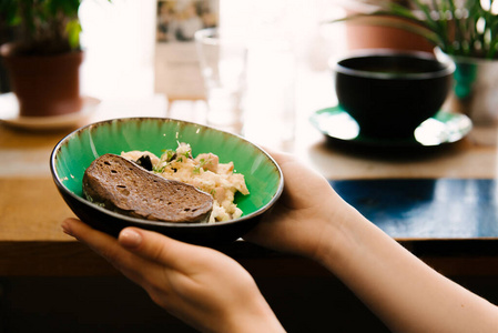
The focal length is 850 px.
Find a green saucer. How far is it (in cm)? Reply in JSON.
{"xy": [420, 137], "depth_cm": 94.0}
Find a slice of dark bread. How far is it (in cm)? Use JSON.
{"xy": [143, 192], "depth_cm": 65.2}
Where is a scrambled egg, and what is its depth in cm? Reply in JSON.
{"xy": [200, 177], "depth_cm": 69.0}
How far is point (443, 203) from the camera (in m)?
0.816
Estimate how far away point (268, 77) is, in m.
0.990
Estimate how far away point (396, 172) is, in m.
0.880
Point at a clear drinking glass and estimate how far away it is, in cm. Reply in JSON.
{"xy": [223, 78], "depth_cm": 96.3}
